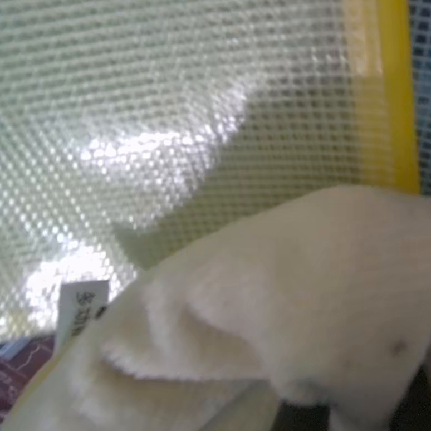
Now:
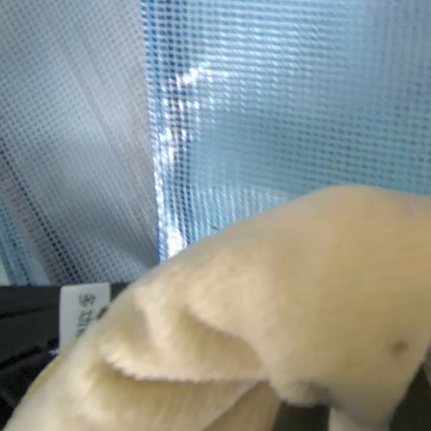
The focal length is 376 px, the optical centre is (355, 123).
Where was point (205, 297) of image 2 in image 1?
moved
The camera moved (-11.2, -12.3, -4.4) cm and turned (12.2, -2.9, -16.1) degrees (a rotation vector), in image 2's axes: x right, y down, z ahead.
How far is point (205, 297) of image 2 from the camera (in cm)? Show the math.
Same point in image 1: it moved, so can't triangulate
Estimated depth: about 7.4 cm
